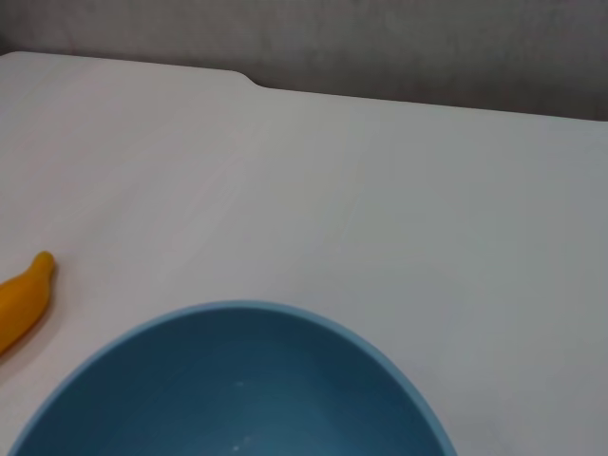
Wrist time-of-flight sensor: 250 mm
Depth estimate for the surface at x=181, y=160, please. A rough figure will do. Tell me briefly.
507 mm or so.
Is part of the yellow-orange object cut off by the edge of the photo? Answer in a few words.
Yes, it is.
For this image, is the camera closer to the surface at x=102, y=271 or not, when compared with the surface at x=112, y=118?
Yes.
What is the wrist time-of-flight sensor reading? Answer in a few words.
250 mm
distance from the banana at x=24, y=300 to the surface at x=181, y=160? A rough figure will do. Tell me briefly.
Approximately 185 mm.
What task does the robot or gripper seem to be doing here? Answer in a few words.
Possibly putting something in a container
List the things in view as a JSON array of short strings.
["blue bowl", "yellow-orange banana-shaped object", "white surface", "grey background"]
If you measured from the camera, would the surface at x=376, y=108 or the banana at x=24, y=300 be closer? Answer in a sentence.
That would be the banana at x=24, y=300.
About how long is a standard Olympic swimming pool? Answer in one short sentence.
An Olympic swimming pool is 50 metres long.
